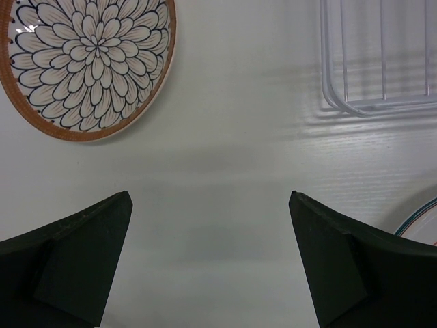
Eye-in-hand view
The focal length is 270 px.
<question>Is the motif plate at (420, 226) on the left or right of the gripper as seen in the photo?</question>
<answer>Right.</answer>
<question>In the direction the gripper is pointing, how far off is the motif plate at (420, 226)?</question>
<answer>0.9 inches.</answer>
